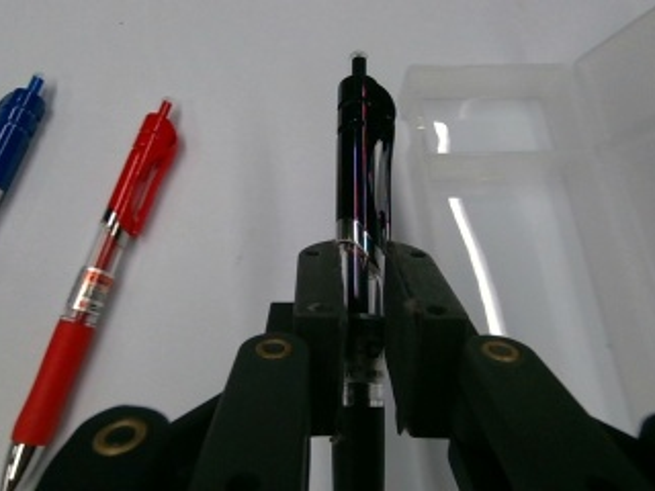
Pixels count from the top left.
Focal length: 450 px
distance from camera to the black pen near (x=365, y=154)?
=> The image puts the black pen near (x=365, y=154) at a depth of 11.0 centimeters.
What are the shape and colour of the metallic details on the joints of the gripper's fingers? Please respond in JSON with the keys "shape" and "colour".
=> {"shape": "ring", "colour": "gold"}
Please report the distance between the lens and the red pen near (x=103, y=269).
=> The depth of the red pen near (x=103, y=269) is 15.5 centimeters.
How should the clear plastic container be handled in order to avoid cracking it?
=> Gently, without squeezing or bending it.
Relative to the camera, is point (x=168, y=305) nearer than point (x=555, y=105)?
=> yes
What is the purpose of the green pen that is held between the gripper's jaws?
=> The held pen is black, not green.
